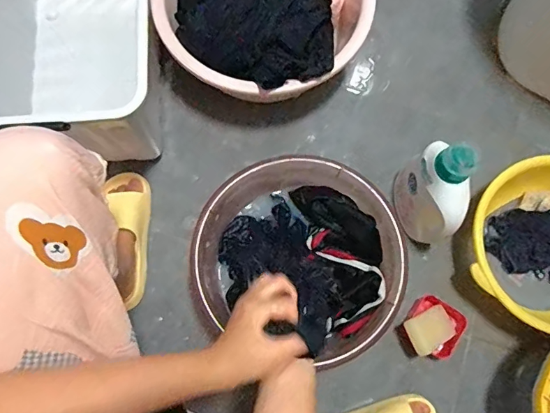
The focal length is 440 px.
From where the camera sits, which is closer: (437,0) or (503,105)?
(503,105)

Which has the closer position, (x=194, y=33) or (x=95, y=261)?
(x=95, y=261)

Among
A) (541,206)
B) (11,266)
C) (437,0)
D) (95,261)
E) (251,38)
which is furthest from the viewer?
(437,0)

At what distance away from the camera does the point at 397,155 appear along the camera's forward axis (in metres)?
0.858

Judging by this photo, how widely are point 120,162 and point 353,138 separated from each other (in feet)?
1.475

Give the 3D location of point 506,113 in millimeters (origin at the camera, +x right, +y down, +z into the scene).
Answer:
(451, -182, 867)

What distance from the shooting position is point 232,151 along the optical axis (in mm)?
865

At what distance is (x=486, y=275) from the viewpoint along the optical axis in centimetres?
71.6

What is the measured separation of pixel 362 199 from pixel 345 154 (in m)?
0.153

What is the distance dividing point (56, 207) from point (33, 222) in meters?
0.022

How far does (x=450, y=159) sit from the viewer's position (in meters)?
0.628

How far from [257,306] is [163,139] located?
20.20 inches

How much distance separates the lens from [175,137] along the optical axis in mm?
862

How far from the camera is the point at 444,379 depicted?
77.4cm

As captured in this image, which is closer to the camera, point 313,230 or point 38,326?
point 38,326

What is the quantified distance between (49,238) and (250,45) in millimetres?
474

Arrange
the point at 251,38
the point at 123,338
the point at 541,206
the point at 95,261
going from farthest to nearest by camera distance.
the point at 541,206 > the point at 251,38 > the point at 123,338 > the point at 95,261

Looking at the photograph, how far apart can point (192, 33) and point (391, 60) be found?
16.24 inches

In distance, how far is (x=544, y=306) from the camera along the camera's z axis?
0.801m

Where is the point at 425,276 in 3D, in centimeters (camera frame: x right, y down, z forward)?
(28.0, 13.0, 82.7)

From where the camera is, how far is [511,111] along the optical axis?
86.9 centimetres

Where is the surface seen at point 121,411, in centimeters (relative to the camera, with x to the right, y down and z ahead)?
(-14.0, 18.7, 40.6)

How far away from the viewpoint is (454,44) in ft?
3.042
